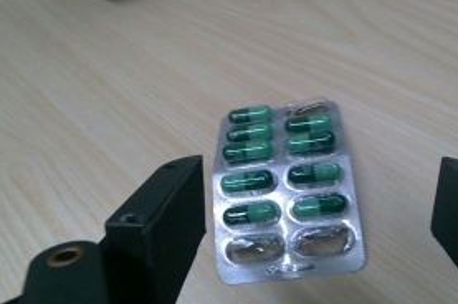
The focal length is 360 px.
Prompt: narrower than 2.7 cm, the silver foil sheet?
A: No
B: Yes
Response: A

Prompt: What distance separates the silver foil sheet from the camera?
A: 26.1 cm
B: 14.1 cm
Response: B

